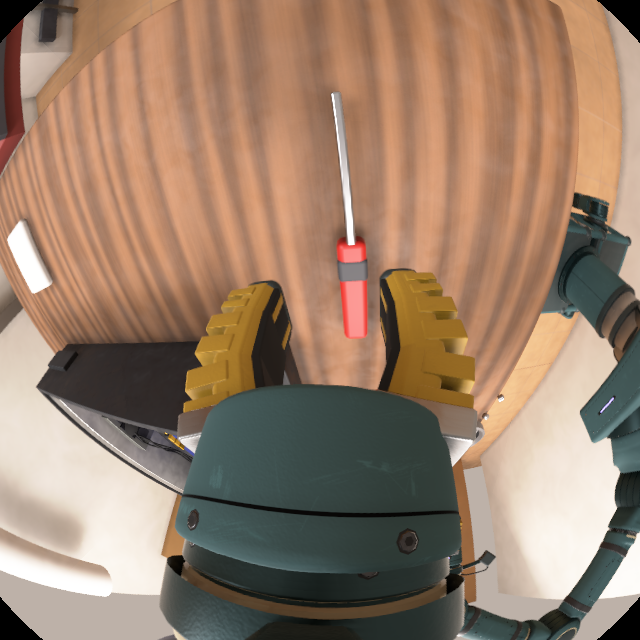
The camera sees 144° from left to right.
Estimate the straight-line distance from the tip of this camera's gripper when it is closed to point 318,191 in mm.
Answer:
185

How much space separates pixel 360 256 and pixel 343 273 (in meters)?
0.027

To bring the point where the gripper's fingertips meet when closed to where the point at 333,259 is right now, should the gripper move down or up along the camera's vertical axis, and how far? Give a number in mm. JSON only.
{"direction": "up", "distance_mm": 69}

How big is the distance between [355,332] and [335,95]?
27.5 cm

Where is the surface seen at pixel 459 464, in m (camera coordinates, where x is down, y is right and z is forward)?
(1.797, 1.734, 2.488)

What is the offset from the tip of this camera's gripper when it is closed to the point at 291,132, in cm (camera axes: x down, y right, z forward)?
(-18.5, -3.4, 8.9)

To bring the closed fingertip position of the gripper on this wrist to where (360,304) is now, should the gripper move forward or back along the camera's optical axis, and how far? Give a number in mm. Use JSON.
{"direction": "forward", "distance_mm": 186}

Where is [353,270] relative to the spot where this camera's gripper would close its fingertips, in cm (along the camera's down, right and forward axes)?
(-5.2, 3.1, 15.7)

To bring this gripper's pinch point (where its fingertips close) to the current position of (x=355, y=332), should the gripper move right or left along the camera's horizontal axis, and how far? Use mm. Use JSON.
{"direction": "right", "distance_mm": 41}

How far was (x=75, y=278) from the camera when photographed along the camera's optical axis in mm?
337

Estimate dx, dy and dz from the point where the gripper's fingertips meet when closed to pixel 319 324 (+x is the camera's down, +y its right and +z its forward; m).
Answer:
(0.009, -0.006, 0.245)

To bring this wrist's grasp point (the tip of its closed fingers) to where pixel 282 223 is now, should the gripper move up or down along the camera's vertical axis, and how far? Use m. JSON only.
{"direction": "up", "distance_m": 0.106}

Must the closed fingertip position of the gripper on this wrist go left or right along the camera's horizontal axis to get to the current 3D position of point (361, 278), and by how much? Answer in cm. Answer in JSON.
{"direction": "right", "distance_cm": 4.1}

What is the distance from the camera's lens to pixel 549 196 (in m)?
0.202

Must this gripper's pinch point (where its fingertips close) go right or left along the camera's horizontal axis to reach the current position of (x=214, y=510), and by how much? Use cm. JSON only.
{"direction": "left", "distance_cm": 2.3}

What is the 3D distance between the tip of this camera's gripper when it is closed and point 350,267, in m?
0.166

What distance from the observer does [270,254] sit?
299 mm

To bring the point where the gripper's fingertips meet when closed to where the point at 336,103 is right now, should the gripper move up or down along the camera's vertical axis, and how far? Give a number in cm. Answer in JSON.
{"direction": "up", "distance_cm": 18.8}

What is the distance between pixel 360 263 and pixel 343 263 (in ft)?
0.061

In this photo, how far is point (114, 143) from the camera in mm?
196
